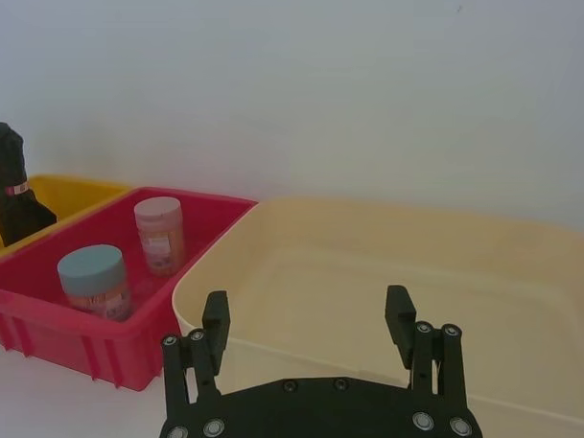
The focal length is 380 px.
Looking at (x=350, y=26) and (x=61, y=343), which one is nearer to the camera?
(x=61, y=343)

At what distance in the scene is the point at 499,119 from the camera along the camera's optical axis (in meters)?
0.35

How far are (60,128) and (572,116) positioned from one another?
0.61 metres

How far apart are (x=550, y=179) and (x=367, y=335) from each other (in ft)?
0.76

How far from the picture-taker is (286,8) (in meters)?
0.37

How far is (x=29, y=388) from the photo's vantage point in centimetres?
29.9

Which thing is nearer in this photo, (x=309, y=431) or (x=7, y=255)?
(x=309, y=431)

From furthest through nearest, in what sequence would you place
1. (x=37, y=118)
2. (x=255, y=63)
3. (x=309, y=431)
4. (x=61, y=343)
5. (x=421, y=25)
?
(x=37, y=118) > (x=255, y=63) > (x=421, y=25) > (x=61, y=343) > (x=309, y=431)

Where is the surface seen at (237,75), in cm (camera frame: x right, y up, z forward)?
(-6.2, 16.3, 42.5)

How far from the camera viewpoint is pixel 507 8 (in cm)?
31.0

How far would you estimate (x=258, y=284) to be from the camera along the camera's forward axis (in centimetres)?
42.3

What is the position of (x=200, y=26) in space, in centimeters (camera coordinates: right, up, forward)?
(-10.1, 21.4, 41.3)

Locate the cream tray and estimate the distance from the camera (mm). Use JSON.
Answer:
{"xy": [415, 265], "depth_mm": 428}

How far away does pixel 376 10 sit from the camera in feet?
1.13

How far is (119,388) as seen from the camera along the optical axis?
298mm

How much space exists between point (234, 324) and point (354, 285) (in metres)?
0.14

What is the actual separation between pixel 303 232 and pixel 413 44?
238 mm

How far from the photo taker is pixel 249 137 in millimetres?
455
